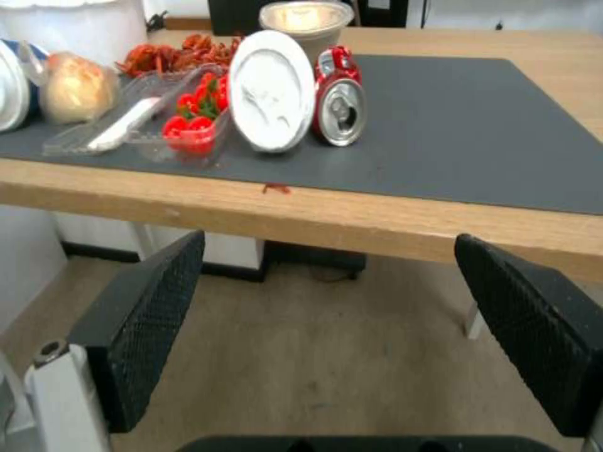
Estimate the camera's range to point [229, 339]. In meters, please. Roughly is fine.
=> 1.06 m.
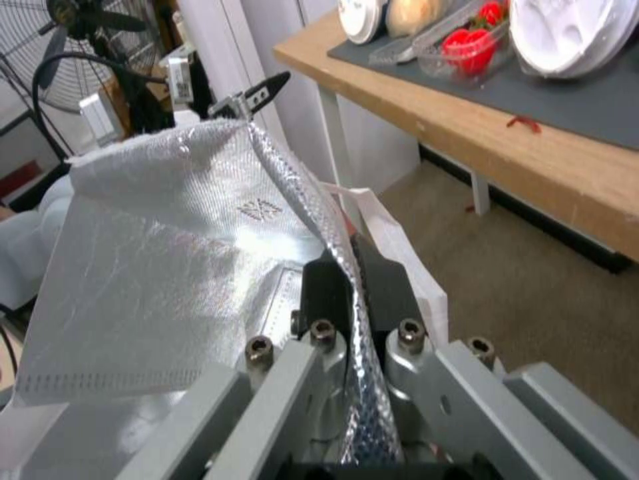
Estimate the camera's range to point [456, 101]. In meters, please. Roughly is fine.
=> 0.29 m.
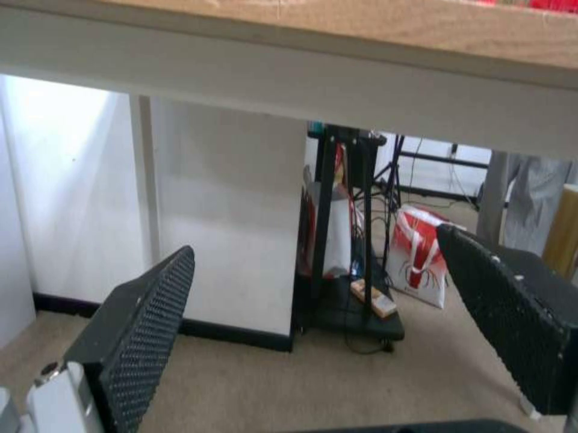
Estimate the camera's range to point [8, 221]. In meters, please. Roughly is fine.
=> 0.87 m.
